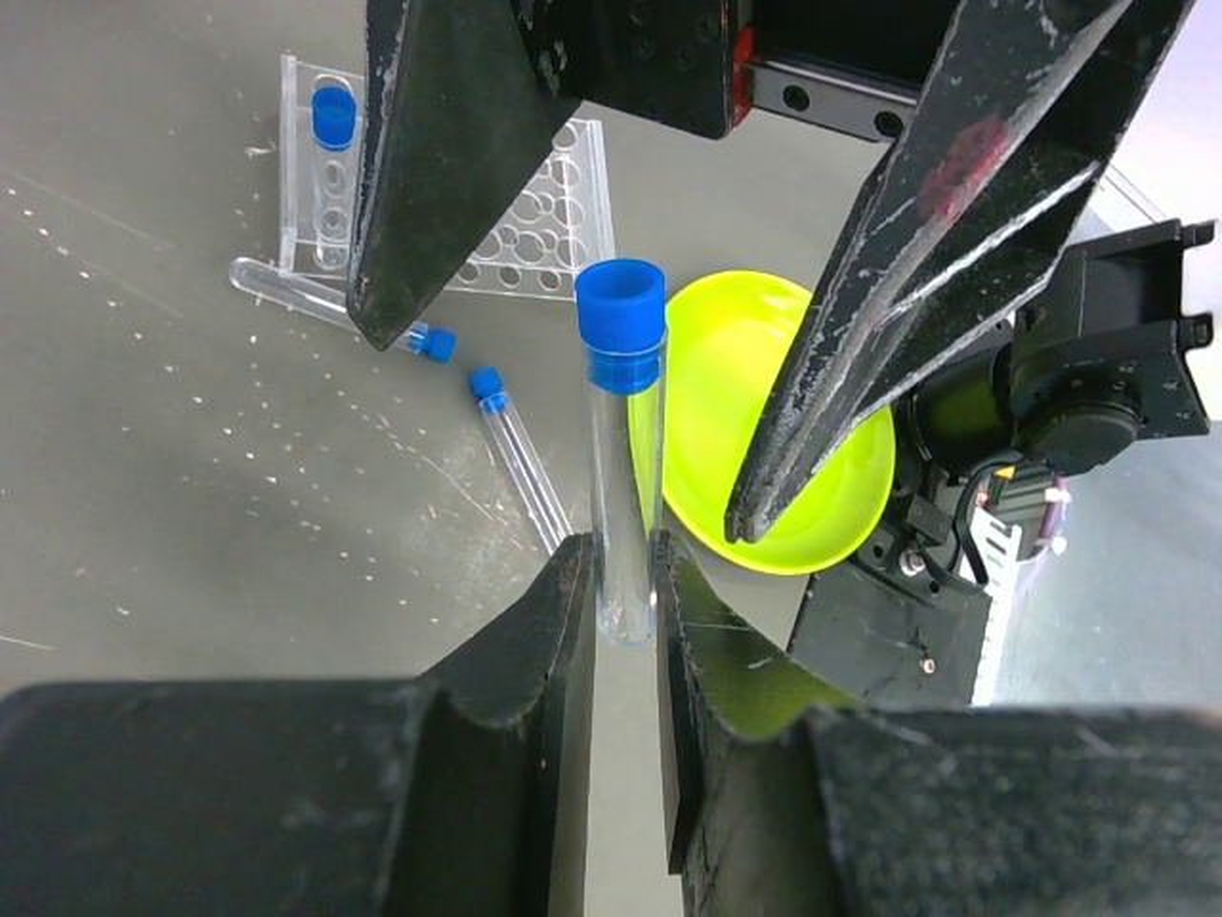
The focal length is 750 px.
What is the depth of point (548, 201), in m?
0.325
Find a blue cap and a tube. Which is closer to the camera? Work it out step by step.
Blue cap: at (333, 106), depth ~ 22.3 cm
Tube: at (621, 295), depth ~ 10.0 cm
Compare the depths: 10.0 < 22.3
Closer: tube
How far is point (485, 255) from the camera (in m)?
0.321
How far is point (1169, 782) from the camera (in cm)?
3.1
